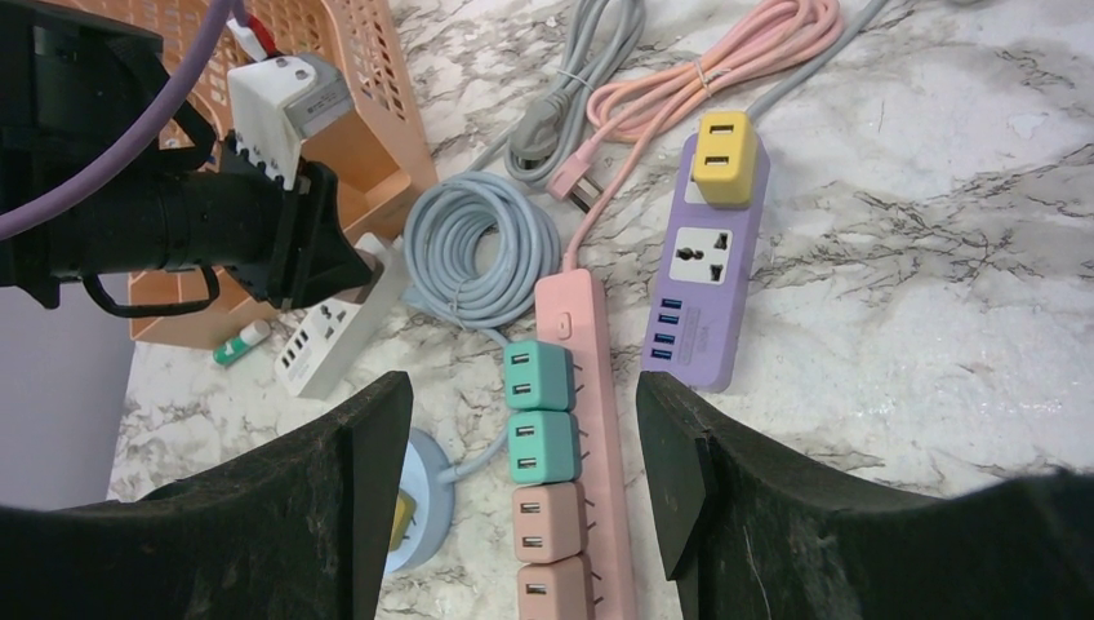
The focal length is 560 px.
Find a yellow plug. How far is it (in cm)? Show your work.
Pixel: (726, 147)
Edge pixels: (718, 204), (732, 112)
Span in the image = sqrt((732 - 718)**2 + (204 - 112)**2) = 93 px
Physical span ~ 5.0 cm
Distance = focal length * physical span / span in the image = 560 * 5.0 / 93 = 30.1 cm
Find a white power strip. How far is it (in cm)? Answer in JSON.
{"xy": [320, 351], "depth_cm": 48.6}
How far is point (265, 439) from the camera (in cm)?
54.3
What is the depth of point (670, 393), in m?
0.123
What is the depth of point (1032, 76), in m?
0.299
